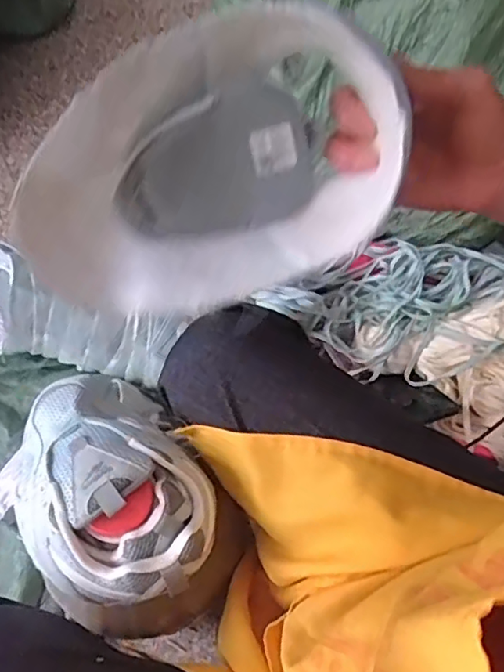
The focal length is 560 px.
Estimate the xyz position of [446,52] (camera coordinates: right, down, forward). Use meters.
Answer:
(0.257, -0.374, 0.796)

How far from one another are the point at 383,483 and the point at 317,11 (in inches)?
11.33

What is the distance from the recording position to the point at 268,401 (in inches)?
16.47

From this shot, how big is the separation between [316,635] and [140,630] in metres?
0.201

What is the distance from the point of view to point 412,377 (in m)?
0.822

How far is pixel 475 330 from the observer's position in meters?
0.782

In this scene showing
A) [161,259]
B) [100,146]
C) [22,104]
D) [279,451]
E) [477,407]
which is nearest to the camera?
[100,146]

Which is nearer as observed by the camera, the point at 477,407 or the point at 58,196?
the point at 58,196

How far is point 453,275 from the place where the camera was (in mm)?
838

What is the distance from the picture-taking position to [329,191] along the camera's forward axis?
38.5 cm

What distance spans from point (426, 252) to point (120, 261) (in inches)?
23.55

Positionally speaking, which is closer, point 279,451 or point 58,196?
point 58,196

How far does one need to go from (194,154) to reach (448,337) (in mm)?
540

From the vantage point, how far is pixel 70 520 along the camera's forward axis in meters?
0.392

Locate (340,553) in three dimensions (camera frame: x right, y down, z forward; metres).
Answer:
(0.064, 0.156, 0.392)

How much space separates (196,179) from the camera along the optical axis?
37.4cm

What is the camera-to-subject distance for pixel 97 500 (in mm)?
387

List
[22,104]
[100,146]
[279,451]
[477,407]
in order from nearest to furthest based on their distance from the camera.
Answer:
[100,146] → [279,451] → [477,407] → [22,104]

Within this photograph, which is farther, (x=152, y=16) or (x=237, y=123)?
(x=152, y=16)

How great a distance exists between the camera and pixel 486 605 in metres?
0.184

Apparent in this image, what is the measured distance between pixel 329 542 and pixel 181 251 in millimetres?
231

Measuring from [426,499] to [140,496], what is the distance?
206 mm

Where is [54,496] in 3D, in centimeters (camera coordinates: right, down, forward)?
(-14.8, 12.0, 40.4)
